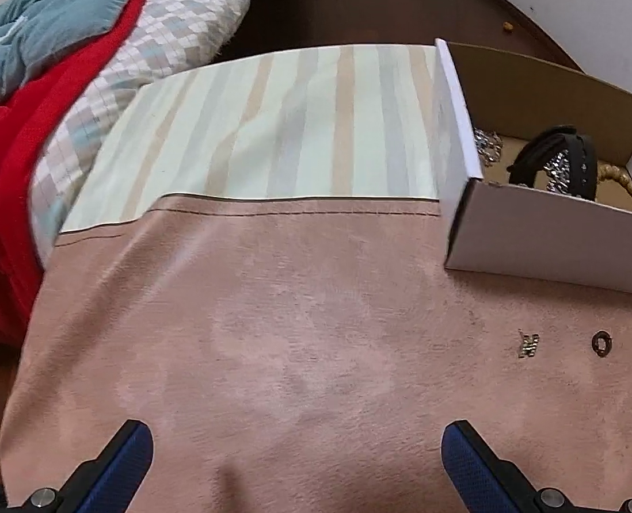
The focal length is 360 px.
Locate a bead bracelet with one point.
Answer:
[629,188]

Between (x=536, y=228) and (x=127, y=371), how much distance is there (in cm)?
22.0

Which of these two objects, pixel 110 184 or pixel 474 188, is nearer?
pixel 474 188

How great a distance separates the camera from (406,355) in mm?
159

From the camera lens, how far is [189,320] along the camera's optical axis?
0.600ft

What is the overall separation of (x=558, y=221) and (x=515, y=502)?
112 mm

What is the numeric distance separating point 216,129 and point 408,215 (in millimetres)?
169

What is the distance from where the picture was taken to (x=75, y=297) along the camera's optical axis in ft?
0.666

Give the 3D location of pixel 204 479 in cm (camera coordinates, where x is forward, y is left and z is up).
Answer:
(13.9, 5.4, -10.6)

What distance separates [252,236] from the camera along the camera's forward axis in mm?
206

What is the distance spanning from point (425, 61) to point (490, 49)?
0.127m

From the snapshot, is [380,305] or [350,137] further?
[350,137]

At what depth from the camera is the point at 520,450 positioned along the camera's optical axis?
127 mm

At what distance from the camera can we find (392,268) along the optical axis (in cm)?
18.3

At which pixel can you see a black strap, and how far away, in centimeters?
[559, 145], 12.3 centimeters

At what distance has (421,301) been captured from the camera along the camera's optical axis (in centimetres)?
17.2

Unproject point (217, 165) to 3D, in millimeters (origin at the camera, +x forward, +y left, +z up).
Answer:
(228, 65, 63)

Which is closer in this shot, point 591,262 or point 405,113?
point 591,262

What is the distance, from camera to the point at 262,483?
5.37 inches

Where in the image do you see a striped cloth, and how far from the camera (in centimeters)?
[293,125], 24.2 centimeters
